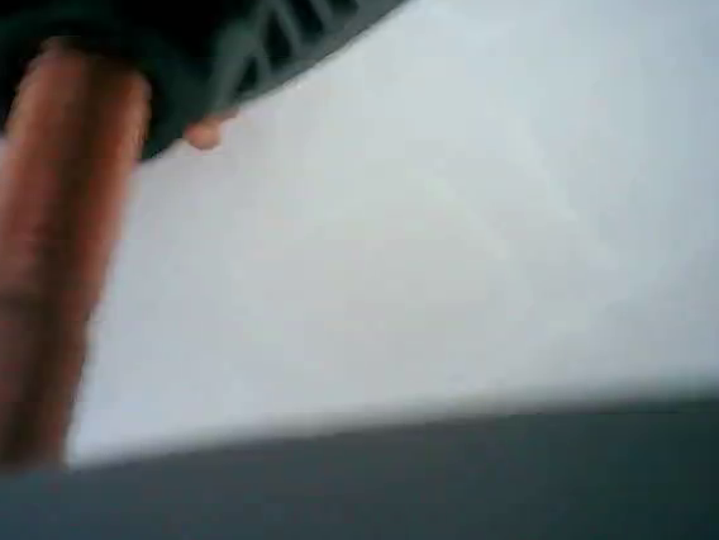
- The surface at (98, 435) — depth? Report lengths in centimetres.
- 23.0 cm
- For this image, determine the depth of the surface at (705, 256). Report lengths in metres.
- 0.283 m
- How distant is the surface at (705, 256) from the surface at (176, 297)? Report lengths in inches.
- 10.2 in
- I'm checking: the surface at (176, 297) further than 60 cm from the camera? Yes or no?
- no
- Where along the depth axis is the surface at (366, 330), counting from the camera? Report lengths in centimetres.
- 26.1 cm
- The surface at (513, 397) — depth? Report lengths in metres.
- 0.241 m
